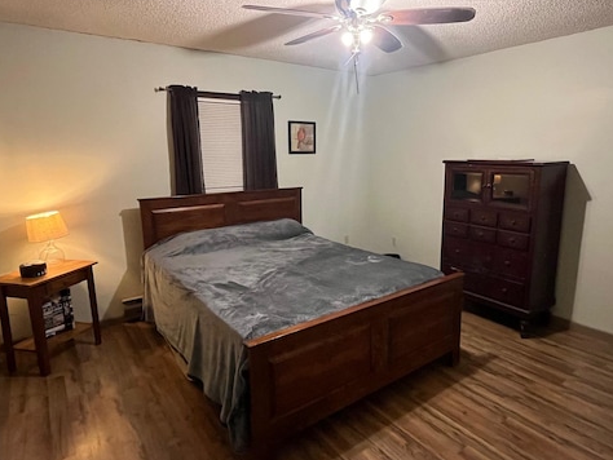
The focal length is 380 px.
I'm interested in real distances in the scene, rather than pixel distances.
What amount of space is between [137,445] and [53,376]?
3.59 feet

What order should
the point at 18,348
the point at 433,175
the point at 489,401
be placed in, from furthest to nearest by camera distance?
the point at 433,175, the point at 18,348, the point at 489,401

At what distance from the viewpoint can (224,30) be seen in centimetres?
306

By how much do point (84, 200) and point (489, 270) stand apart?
11.8 feet

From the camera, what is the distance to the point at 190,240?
11.2ft

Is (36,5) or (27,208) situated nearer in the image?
(36,5)

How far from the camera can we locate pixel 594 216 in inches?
115

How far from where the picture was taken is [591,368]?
2.61 meters

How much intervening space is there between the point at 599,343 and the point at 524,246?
997 millimetres

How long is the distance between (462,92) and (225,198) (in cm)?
268

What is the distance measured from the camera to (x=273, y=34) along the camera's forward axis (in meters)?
3.14

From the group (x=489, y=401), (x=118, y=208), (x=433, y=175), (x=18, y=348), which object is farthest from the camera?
(x=433, y=175)

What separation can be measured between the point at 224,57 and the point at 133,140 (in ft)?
4.00

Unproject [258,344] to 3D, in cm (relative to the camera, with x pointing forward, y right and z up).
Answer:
(182, -22, -53)

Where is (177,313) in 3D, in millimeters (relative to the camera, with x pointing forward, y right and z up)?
(2674, -860, -563)

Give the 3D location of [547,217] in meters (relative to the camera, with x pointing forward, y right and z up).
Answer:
(2.98, 2.01, 0.10)

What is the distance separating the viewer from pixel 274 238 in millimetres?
3846

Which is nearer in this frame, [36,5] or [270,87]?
[36,5]

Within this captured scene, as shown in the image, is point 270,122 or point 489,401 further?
point 270,122

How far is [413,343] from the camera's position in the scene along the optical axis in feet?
8.13

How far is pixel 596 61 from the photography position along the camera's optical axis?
2.76 m

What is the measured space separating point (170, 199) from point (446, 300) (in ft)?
8.56

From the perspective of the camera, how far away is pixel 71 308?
3325 mm
